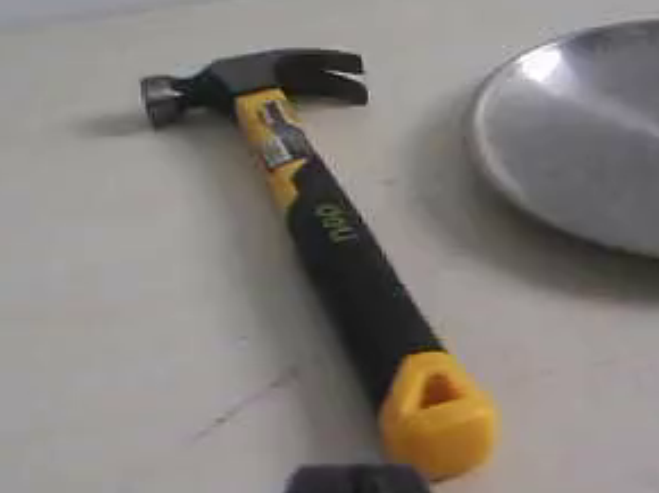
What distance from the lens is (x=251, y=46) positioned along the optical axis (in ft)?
2.135

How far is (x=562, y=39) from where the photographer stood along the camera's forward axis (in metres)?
0.556

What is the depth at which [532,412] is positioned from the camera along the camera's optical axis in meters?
0.369

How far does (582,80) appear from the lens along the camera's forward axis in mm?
539

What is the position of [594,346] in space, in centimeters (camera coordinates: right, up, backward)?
(9.3, -3.5, -39.1)

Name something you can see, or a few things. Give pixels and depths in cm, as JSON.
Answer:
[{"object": "hammer", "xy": [323, 241], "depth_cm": 41.9}]

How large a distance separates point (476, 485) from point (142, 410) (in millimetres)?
126

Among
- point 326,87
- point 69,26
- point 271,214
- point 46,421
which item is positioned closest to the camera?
point 46,421

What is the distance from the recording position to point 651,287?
0.412m

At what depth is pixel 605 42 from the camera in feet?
1.842

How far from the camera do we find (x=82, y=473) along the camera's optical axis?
382 mm

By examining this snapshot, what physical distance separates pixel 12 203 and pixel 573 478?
0.315 meters

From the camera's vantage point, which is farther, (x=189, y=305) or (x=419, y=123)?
(x=419, y=123)

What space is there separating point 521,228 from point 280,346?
0.375ft

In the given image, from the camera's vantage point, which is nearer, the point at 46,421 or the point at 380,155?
the point at 46,421

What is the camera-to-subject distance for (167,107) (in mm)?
568

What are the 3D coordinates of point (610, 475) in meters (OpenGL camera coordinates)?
(0.086, -0.070, -0.342)

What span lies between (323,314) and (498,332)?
6.7cm
